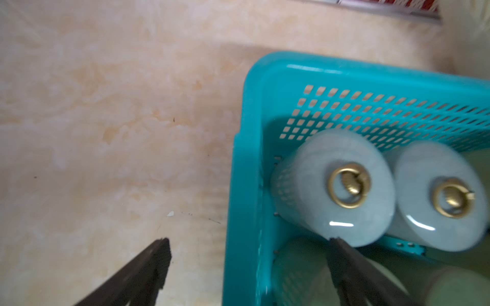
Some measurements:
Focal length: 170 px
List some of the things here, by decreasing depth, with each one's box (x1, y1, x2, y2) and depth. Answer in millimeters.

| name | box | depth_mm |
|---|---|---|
| teal plastic basket | [223, 52, 490, 306] | 150 |
| white plastic container | [271, 129, 395, 247] | 114 |

